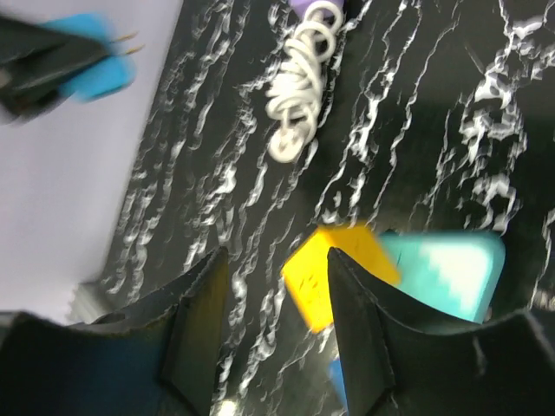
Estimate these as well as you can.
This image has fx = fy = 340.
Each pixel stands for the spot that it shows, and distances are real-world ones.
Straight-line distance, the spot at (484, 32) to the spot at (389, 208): 16.9cm.
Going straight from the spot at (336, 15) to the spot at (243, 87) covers 15.3cm.
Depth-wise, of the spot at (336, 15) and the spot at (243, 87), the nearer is the spot at (336, 15).
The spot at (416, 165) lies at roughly 31.0cm from the camera.
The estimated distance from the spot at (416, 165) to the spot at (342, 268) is 22.8cm.
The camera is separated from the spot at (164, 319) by 7.4cm.
